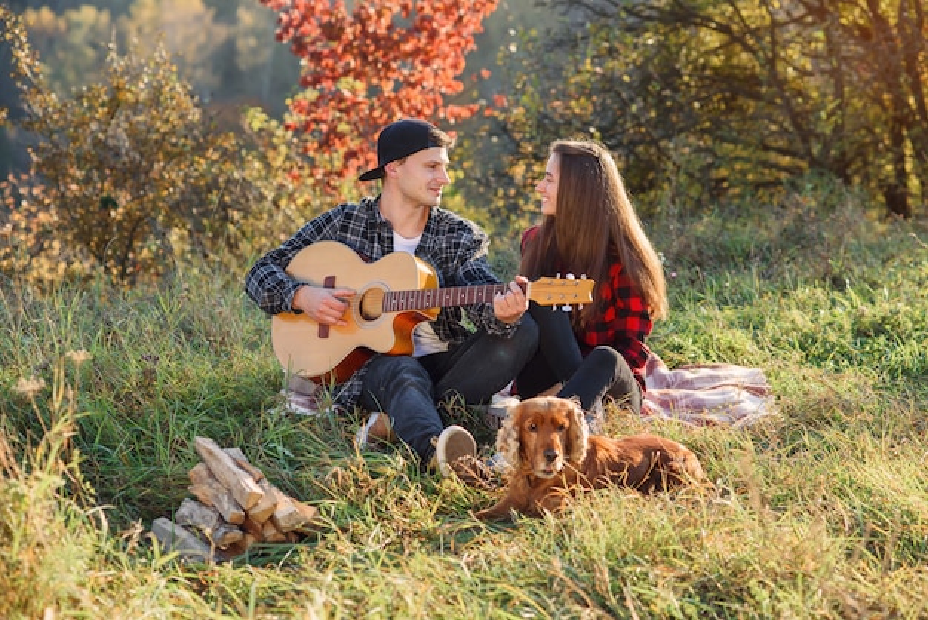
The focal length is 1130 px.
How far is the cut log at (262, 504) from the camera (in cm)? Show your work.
Opposite edges: (270, 482), (252, 521)
Actual span: about 12.4 cm
Span in pixels = sqrt((270 - 252)^2 + (521 - 482)^2) = 43 px
Depth = focal length * actual span / span in pixels = 1130 * 12.4 / 43 = 325.9 cm
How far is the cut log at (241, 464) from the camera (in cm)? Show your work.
Opposite edges: (226, 447), (259, 482)
Actual span: about 15.2 cm
Span in pixels = sqrt((259 - 226)^2 + (482 - 447)^2) = 48 px
Depth = focal length * actual span / span in pixels = 1130 * 15.2 / 48 = 357.8 cm
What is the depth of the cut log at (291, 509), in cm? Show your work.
Opposite edges: (271, 488), (316, 512)
Actual span: about 15.2 cm
Span in pixels = sqrt((316 - 271)^2 + (512 - 488)^2) = 51 px
Depth = focal length * actual span / span in pixels = 1130 * 15.2 / 51 = 336.8 cm
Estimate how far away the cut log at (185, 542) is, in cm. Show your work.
Opposite edges: (151, 527), (213, 559)
Actual span: about 20.4 cm
Span in pixels = sqrt((213 - 151)^2 + (559 - 527)^2) = 70 px
Depth = focal length * actual span / span in pixels = 1130 * 20.4 / 70 = 329.3 cm
